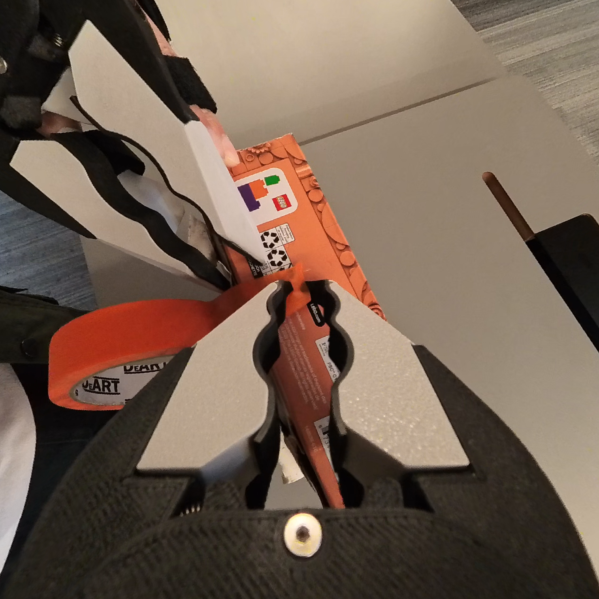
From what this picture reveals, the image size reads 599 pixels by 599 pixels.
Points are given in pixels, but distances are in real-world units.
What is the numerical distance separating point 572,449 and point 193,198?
0.488 metres

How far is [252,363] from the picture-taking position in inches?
3.50

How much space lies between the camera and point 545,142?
0.505 metres

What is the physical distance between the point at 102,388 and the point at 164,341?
81 millimetres

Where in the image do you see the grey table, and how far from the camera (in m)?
[442, 189], 0.482 m

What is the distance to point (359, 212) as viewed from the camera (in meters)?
0.472

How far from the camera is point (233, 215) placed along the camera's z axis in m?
0.145

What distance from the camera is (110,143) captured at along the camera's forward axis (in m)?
0.157

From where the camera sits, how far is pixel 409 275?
17.26 inches

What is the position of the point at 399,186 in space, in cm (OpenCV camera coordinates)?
(15.2, -17.0, 48.4)

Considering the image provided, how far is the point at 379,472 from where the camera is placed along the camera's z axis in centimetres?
6.5

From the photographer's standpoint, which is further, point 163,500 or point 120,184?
point 120,184

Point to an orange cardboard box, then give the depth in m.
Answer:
(319, 201), 0.171 m

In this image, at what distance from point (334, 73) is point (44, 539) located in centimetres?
72.8

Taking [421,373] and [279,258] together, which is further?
[279,258]

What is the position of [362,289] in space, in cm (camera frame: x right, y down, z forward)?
(3.2, -0.5, 15.9)

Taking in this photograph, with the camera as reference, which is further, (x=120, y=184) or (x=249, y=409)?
(x=120, y=184)

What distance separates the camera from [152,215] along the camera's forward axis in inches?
6.11

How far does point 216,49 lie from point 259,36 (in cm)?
8.8
